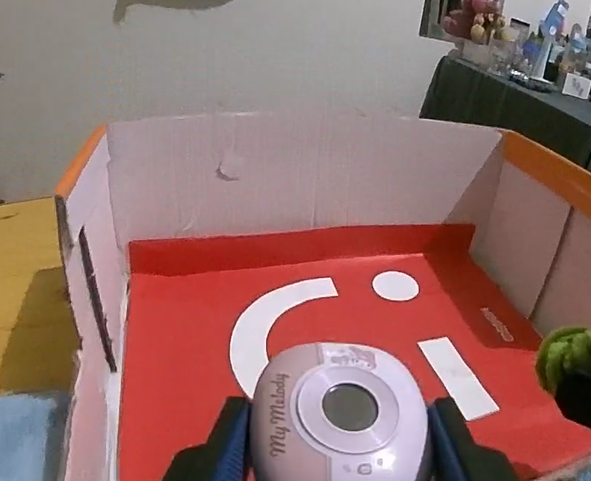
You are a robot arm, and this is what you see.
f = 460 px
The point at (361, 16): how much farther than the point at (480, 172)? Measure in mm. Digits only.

893

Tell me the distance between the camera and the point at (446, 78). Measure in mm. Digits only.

1313

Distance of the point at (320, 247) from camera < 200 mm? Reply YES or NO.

NO

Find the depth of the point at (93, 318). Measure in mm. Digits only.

195

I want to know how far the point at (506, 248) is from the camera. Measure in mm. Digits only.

317

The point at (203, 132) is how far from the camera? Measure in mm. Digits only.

270

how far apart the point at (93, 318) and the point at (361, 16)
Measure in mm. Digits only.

1269

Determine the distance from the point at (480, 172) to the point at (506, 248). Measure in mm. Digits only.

62

